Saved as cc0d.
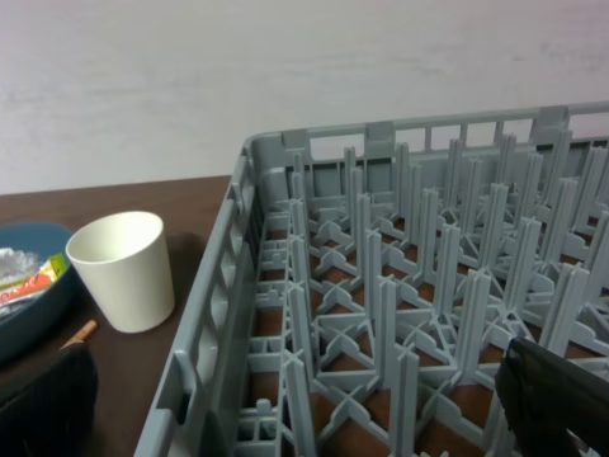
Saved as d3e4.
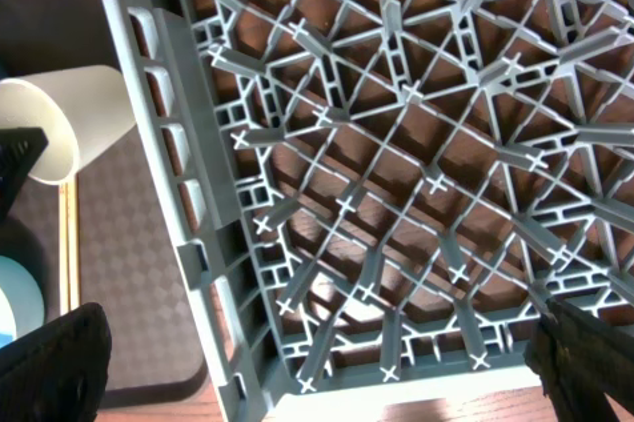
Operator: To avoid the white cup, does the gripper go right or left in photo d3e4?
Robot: right
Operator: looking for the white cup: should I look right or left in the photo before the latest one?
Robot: left
